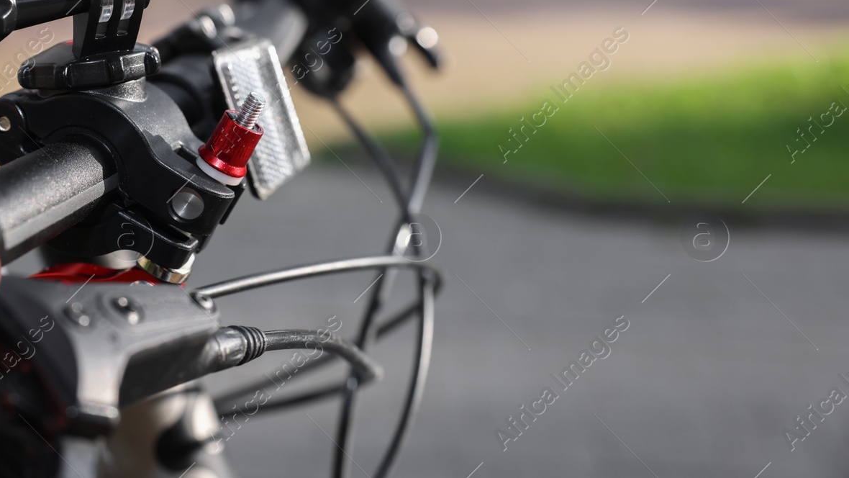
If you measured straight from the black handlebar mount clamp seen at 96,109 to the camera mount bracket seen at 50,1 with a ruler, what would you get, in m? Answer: I get 0.031 meters.
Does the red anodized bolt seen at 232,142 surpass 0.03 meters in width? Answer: no
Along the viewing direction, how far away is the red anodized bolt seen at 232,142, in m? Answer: Somewhere near 0.389 meters.
